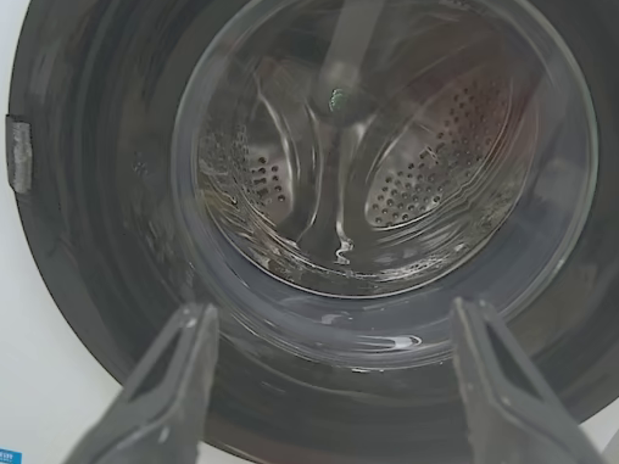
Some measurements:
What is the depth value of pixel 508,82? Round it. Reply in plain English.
It's about 44 cm away.
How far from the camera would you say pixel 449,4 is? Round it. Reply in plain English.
Maybe 41 cm.
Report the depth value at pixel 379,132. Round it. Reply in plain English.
49 cm, roughly.
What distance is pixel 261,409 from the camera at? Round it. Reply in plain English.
Maybe 49 cm.
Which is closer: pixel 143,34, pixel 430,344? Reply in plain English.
Pretty sure it's pixel 143,34.
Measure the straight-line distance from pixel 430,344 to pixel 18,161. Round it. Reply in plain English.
I'd say 34 cm.
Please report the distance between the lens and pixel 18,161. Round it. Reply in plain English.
That's 40 cm.
